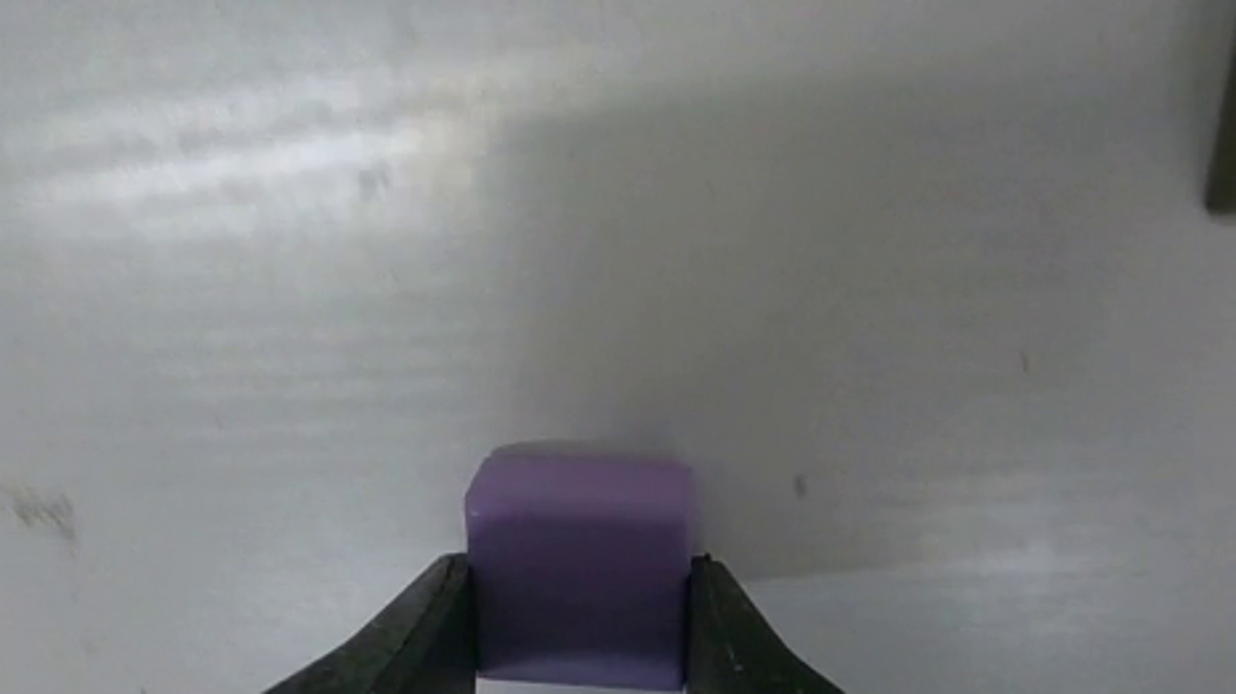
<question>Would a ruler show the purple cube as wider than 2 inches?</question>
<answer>no</answer>
